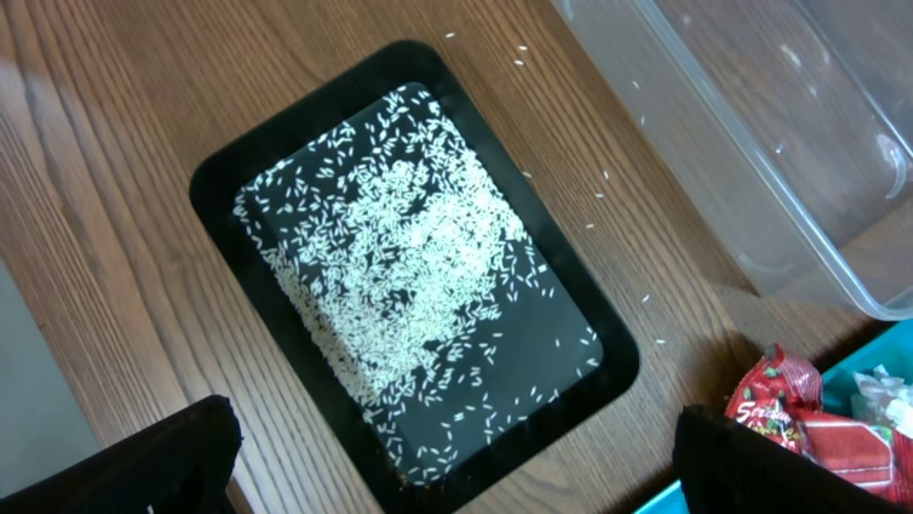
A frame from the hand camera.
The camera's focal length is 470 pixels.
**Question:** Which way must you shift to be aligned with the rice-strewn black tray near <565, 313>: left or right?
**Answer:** Right.

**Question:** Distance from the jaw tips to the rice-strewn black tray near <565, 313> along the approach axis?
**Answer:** Roughly 205 millimeters.

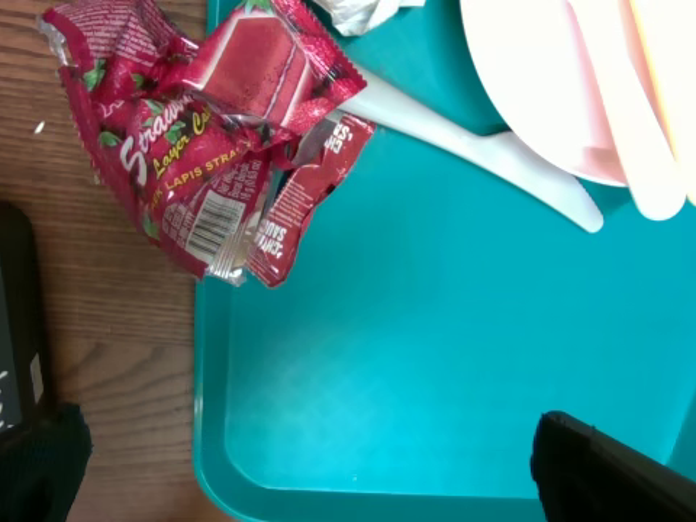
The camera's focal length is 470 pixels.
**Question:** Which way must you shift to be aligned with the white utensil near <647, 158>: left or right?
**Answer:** Right.

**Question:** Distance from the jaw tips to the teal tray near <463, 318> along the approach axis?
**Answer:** Roughly 143 millimeters.

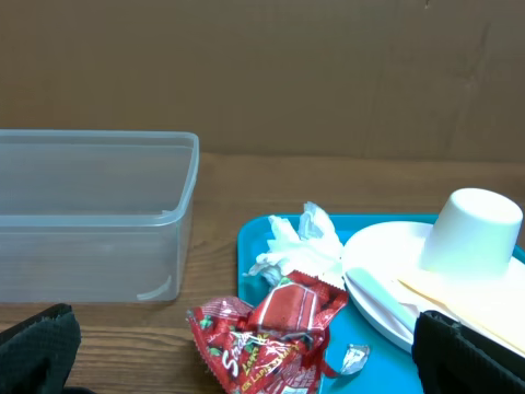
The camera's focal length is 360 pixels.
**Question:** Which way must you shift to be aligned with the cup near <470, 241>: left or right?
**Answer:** Right.

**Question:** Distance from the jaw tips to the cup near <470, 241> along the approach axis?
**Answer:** Roughly 191 millimeters.

